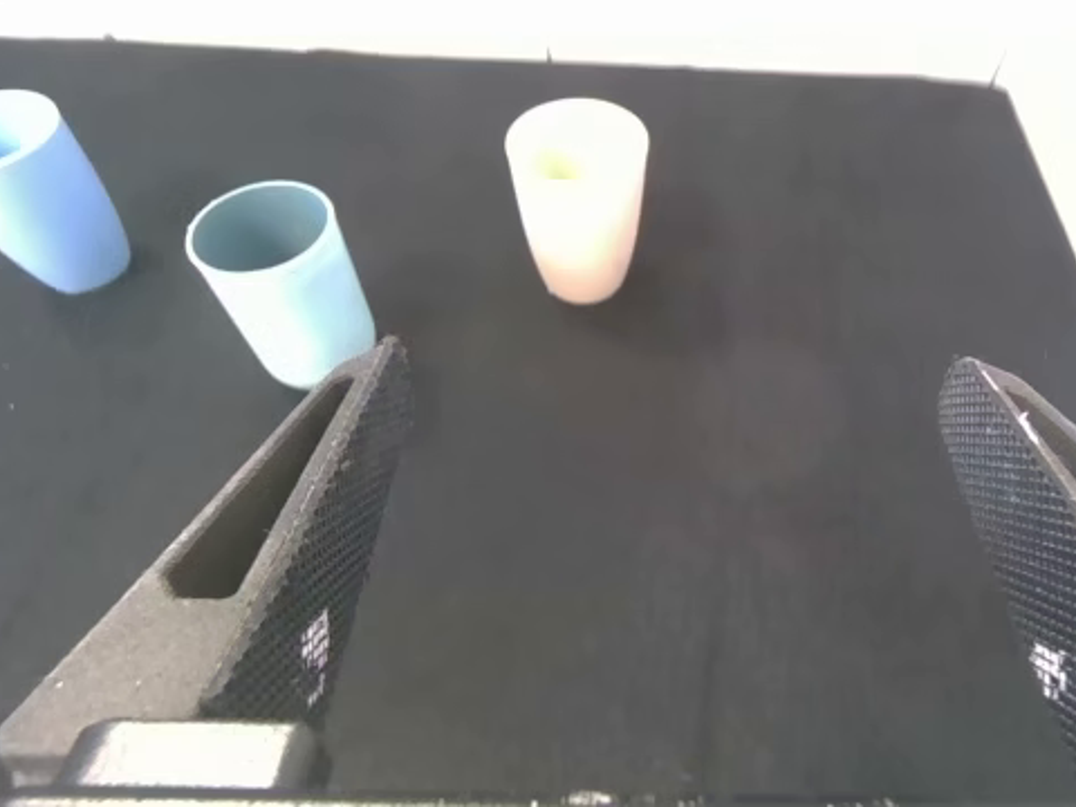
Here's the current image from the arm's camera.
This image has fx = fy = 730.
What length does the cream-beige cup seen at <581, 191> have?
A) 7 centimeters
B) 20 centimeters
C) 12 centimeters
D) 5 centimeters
C
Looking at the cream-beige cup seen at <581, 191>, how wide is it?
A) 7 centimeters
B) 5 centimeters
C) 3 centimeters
A
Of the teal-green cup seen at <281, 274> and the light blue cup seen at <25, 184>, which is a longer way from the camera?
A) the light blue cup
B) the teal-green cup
A
